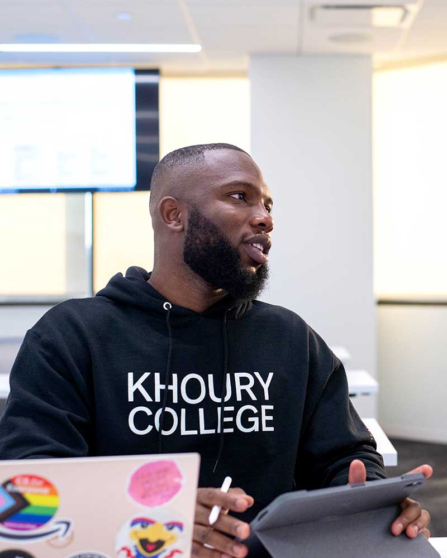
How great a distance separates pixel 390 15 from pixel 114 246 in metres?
2.46

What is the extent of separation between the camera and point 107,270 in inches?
205

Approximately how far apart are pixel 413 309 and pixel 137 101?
7.76ft

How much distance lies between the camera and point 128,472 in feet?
2.32

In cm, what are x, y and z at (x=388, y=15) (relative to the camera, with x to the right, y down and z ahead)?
(91, -145, 395)

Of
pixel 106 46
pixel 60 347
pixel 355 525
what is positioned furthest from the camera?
pixel 106 46

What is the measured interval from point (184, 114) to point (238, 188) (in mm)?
4003

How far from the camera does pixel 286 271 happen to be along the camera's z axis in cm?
467

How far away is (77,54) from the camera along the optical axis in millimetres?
4633

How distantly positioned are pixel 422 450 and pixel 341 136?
6.83ft

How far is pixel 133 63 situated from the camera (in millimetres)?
4828

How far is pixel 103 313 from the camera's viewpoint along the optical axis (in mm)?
1354

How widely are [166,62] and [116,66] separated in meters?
0.36

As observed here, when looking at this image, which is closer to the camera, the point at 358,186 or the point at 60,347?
the point at 60,347

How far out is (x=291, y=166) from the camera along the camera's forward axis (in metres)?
4.66

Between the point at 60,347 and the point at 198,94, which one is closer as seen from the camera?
the point at 60,347

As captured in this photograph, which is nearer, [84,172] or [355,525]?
[355,525]

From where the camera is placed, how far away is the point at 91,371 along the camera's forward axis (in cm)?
128

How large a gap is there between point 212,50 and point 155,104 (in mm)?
562

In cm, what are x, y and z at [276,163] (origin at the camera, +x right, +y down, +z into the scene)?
(35, -75, 466)

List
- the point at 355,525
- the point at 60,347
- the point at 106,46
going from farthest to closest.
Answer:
1. the point at 106,46
2. the point at 60,347
3. the point at 355,525

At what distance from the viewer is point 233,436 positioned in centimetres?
130

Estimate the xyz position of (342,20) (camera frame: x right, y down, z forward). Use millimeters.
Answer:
(666, -1452, 4023)
